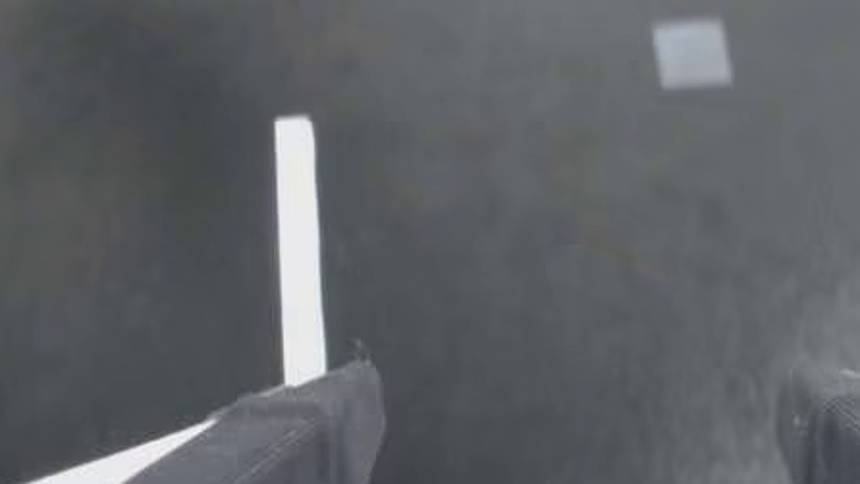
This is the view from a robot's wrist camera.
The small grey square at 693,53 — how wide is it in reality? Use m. About 0.019m.
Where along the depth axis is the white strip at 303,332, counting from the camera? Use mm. About 294mm.
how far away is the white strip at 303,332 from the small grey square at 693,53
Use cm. About 12.3cm.
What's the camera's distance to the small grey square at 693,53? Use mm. About 322mm.
